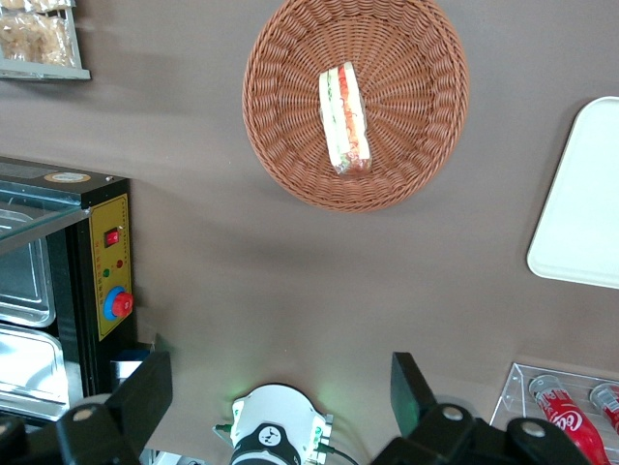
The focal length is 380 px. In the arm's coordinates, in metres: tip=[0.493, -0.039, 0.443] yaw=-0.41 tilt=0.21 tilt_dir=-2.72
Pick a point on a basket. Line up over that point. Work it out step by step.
Basket: at (280, 144)
Going straight down, the gripper lands at: (342, 184)
Offset right in the image ≈ -0.090 m
Offset up in the image ≈ 0.057 m
Image right, in the arm's axes = (cos(yaw), sin(yaw)) = (cos(-0.41), sin(-0.41)) = (0.917, -0.399)
Image up, in the arm's axes = (-sin(yaw), cos(yaw)) = (0.399, 0.917)
Move = offset right · image right + offset up · image up = -0.090 · (0.917, -0.399) + 0.057 · (0.399, 0.917) = (-0.060, 0.088) m
New position = tip + move = (0.493, -0.039) + (-0.060, 0.088) = (0.433, 0.049) m
Distance to move = √((-0.060)² + 0.088²) = 0.107 m
Lined up to begin with (within 0.02 m)? 0.107 ≥ 0.02, so no
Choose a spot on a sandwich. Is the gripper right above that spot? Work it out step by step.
Sandwich: at (344, 118)
Going straight down, the gripper lands at: (342, 184)
Offset right in the image ≈ 0.007 m
Offset up in the image ≈ 0.095 m
Image right, in the arm's axes = (cos(yaw), sin(yaw)) = (cos(-0.41), sin(-0.41)) = (0.917, -0.399)
Image up, in the arm's axes = (-sin(yaw), cos(yaw)) = (0.399, 0.917)
Move = offset right · image right + offset up · image up = 0.007 · (0.917, -0.399) + 0.095 · (0.399, 0.917) = (0.044, 0.084) m
New position = tip + move = (0.493, -0.039) + (0.044, 0.084) = (0.537, 0.045) m
Distance to move = √(0.044² + 0.084²) = 0.095 m
Lined up (within 0.02 m)? 0.095 ≥ 0.02, so no
